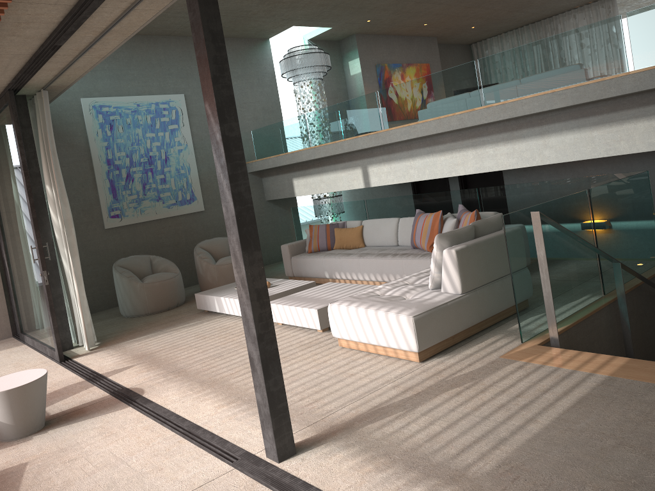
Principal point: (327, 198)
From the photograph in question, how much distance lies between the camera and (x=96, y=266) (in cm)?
870

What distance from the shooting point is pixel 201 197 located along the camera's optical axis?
9.86 m

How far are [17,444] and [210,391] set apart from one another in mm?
1359

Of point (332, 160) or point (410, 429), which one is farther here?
point (332, 160)

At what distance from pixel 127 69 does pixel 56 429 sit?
21.2ft

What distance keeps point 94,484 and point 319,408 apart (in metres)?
1.38

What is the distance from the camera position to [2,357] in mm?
6752

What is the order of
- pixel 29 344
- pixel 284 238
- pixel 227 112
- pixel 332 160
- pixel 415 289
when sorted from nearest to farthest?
pixel 227 112, pixel 415 289, pixel 29 344, pixel 332 160, pixel 284 238

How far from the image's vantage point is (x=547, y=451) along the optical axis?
2728 mm

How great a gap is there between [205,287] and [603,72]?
599 cm

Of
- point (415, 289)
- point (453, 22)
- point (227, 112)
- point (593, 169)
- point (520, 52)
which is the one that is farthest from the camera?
point (453, 22)

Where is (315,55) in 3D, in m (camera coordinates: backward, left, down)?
(-10.64, 0.23, -2.68)

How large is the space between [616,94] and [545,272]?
2243 millimetres

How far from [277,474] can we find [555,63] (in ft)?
16.2

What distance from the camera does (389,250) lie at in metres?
7.17

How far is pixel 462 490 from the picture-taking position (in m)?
2.53

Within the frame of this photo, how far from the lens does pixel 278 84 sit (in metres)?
11.3

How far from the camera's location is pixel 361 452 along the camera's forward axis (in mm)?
3016

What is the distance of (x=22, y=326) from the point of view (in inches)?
291

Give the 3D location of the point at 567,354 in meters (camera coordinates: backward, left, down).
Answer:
(-3.89, -1.65, 1.08)

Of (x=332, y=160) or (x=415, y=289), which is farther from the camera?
(x=332, y=160)

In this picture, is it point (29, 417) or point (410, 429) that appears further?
point (29, 417)

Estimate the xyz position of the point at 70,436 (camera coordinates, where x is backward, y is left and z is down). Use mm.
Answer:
(-3961, 1804, 1675)
